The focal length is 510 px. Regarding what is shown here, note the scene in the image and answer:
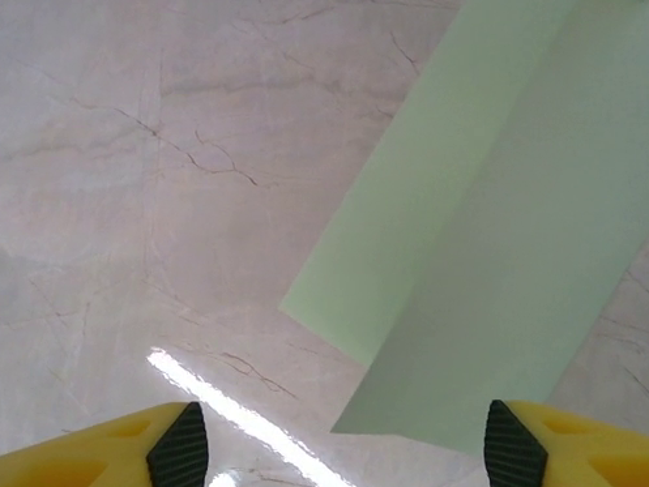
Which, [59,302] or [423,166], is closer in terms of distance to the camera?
[423,166]

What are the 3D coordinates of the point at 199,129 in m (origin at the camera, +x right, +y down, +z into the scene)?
(-0.051, -0.047, 0.210)

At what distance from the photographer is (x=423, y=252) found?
0.598 ft

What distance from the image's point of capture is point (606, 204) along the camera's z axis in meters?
0.14

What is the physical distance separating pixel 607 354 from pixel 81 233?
20.6 cm

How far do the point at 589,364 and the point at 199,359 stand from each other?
13.9 cm

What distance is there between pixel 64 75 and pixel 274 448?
0.606 ft

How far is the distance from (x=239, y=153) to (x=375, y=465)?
127 millimetres

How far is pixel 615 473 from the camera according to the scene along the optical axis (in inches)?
2.69

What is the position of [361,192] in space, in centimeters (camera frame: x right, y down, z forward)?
(1.4, -1.9, 19.1)

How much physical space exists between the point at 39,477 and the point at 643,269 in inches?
6.80

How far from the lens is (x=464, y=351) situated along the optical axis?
4.89 inches

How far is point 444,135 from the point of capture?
0.608 feet

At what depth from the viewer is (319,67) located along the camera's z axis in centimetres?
20.1

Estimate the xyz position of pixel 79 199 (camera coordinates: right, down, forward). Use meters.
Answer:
(-0.105, -0.019, 0.221)

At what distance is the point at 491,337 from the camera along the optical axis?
0.13 meters

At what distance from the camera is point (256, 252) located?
19.8 cm

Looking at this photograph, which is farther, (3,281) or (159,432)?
(3,281)

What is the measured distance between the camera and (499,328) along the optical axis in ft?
0.42

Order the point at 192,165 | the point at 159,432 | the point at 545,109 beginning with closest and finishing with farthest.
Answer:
the point at 159,432 → the point at 545,109 → the point at 192,165

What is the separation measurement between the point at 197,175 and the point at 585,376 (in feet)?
0.52

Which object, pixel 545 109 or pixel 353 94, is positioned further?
pixel 353 94

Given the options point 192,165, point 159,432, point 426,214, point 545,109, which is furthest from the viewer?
point 192,165
